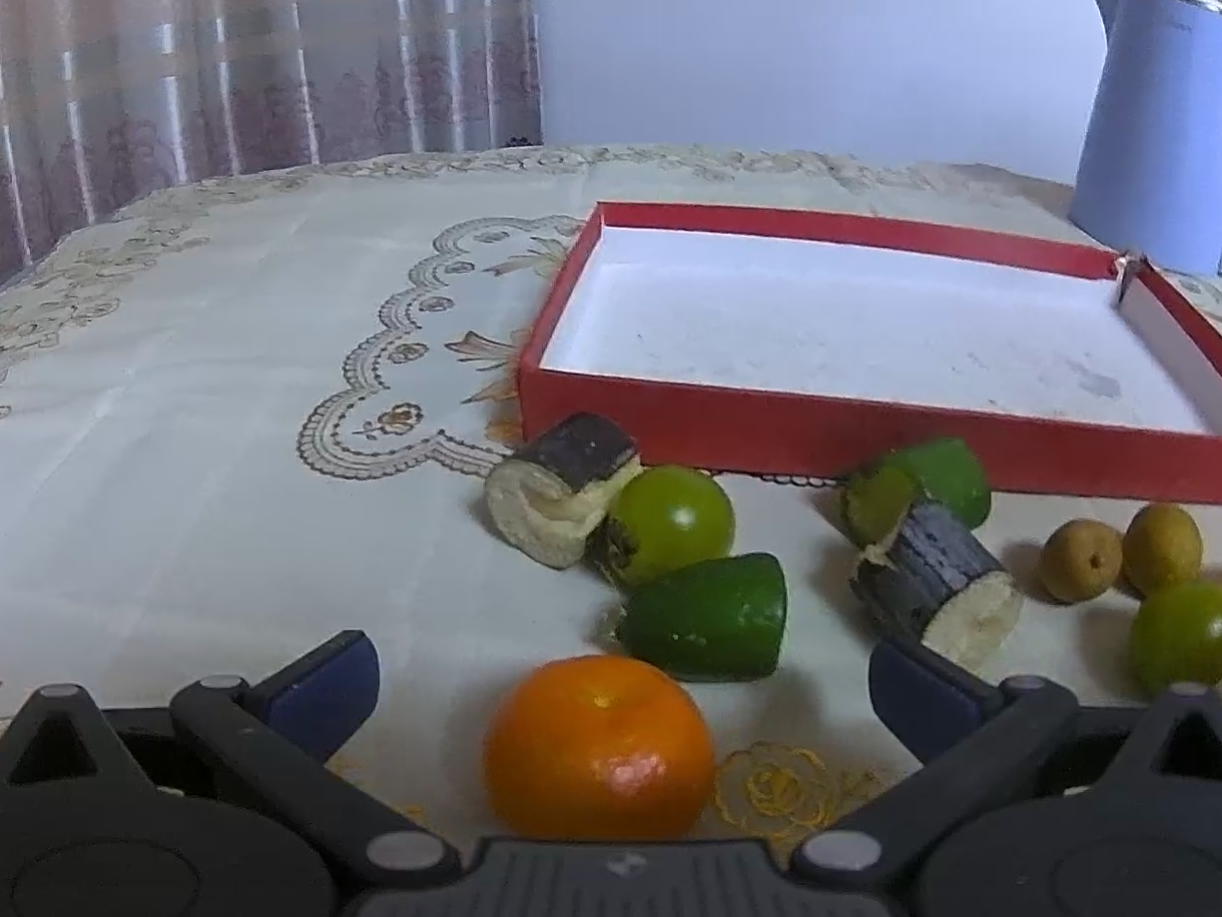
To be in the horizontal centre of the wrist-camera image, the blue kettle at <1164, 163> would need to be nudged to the left.
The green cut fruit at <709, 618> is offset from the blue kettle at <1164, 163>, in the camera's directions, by 38.5 centimeters left, 25.6 centimeters down and 26.2 centimeters back.
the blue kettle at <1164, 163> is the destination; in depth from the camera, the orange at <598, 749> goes farther
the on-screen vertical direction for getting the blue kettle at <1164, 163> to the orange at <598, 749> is down
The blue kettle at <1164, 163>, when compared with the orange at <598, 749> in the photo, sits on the right.
